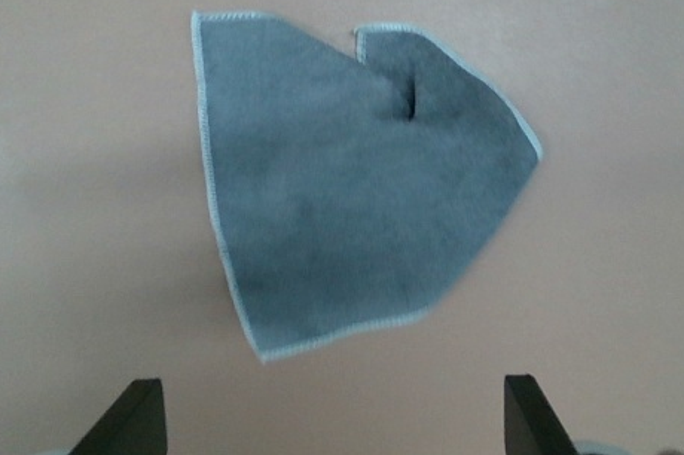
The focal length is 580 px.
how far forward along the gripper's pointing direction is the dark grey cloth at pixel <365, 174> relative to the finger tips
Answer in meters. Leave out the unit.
0.232

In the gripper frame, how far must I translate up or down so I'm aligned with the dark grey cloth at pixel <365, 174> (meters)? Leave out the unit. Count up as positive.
0.032

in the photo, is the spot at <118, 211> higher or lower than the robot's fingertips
higher

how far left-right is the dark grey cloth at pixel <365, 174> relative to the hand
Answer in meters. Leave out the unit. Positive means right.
0.007

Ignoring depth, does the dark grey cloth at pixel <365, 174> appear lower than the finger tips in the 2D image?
no

